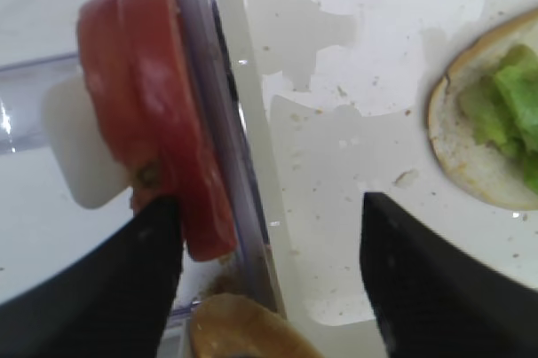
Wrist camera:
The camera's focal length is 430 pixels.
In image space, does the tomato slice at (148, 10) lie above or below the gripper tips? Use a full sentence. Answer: The tomato slice at (148, 10) appears above the gripper tips in the photo.
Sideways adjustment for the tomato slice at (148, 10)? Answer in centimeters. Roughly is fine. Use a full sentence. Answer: The lateral offset of the tomato slice at (148, 10) from the gripper fingertips is 3 centimeters to the left.
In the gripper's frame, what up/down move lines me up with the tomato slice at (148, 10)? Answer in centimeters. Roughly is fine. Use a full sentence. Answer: The TCP, moving up or down in the gripper's own frame to center on the tomato slice at (148, 10), needs to go 6 centimeters up.
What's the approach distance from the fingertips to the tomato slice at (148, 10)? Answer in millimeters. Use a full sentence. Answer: The tomato slice at (148, 10) lies ahead of the gripper tips, along the gripper axis, by 11 millimeters.
